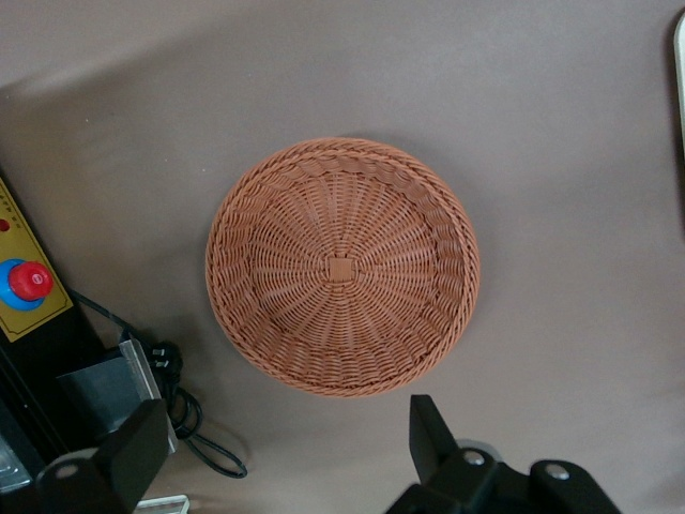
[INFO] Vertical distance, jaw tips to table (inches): 13
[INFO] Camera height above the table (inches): 19
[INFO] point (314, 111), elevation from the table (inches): 0
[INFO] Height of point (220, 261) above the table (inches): 2
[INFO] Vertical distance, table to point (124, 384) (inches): 3
